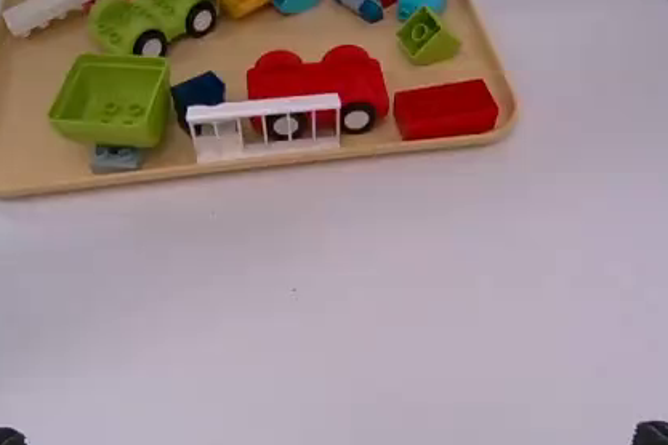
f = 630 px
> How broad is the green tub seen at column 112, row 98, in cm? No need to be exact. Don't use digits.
seven centimetres
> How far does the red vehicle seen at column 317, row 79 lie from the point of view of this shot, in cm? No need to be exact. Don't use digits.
forty-three centimetres
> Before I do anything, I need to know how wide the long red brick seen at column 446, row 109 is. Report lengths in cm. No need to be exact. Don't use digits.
four centimetres
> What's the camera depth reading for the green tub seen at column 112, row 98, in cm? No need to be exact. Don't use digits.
forty-two centimetres
